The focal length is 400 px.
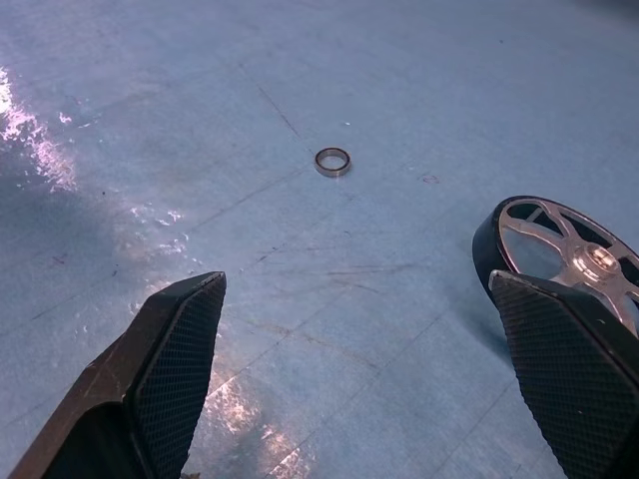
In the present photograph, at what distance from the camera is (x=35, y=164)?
0.722 feet

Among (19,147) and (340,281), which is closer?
(340,281)

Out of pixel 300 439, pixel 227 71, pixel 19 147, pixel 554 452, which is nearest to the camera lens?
pixel 554 452

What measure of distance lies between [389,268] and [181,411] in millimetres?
136

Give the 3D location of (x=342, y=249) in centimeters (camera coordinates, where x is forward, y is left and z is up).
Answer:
(19.9, -1.4, -0.5)

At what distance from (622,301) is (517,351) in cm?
9.8

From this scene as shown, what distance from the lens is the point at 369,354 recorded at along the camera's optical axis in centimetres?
16.6

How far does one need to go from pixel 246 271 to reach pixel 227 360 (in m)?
0.044

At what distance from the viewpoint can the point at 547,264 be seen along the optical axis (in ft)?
0.564

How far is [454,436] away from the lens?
0.490 ft

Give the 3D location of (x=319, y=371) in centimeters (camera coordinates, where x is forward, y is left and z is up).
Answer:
(16.0, -0.2, -5.3)

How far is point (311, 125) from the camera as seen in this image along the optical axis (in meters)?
0.259

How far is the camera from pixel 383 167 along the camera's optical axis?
23.8cm

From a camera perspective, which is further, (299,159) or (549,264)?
(299,159)

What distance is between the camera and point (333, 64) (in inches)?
12.07

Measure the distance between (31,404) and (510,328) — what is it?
16.9 centimetres

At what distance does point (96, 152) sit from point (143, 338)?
7.84 inches

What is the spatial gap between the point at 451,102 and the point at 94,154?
238 millimetres

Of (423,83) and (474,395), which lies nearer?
(474,395)

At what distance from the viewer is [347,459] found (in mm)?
141

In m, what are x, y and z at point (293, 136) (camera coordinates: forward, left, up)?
(0.251, 0.014, 0.066)

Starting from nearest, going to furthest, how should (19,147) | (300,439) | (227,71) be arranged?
1. (300,439)
2. (19,147)
3. (227,71)

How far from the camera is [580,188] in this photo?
23.6 cm
